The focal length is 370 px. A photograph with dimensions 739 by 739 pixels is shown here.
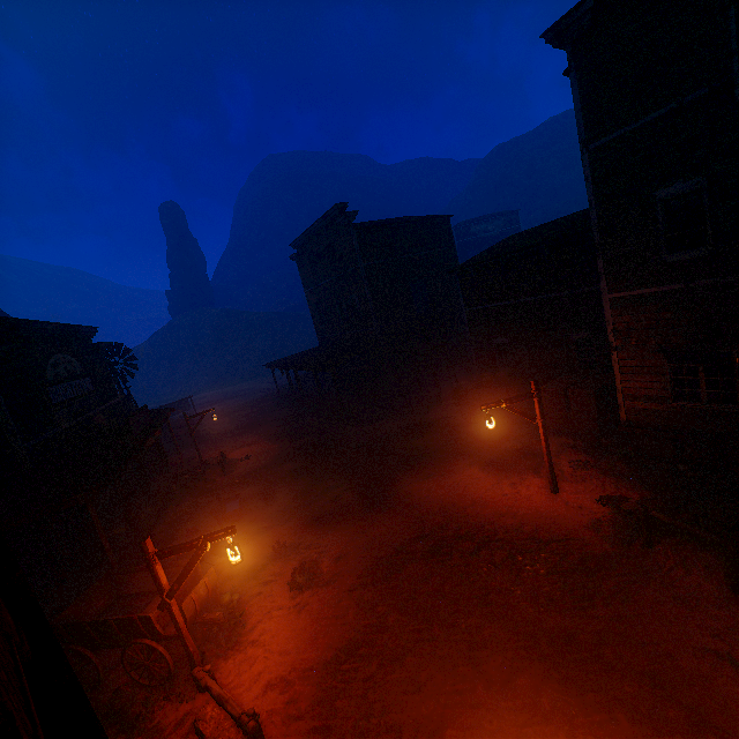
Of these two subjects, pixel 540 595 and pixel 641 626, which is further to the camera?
pixel 540 595

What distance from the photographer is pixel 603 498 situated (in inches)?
385

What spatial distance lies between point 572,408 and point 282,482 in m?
12.1

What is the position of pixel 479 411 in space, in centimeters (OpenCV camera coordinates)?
(549, 210, 1841)

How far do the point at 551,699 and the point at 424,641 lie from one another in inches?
90.2

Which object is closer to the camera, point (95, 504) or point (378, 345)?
point (95, 504)

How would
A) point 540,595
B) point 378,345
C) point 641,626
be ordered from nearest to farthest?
point 641,626
point 540,595
point 378,345

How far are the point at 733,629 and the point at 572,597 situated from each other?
91.4 inches

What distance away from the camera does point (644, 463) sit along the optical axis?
10.9m

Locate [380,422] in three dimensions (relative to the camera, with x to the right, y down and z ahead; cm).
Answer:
(62, 299, 2102)

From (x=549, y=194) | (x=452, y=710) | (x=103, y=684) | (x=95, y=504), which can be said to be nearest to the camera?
(x=452, y=710)

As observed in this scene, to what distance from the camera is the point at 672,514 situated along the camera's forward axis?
8688mm

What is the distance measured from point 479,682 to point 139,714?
6.56 metres

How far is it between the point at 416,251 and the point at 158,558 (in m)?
22.5

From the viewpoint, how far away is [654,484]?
9898 millimetres

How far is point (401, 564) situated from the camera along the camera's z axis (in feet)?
30.9

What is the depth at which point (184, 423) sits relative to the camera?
1115 inches

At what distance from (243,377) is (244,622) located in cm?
5513

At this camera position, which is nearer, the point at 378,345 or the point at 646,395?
the point at 646,395

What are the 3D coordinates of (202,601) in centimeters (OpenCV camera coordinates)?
(-370, 513, 820)

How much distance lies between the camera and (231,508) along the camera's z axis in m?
14.9

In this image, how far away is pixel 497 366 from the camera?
1869 centimetres

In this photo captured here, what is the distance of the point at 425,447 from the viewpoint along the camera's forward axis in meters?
16.0
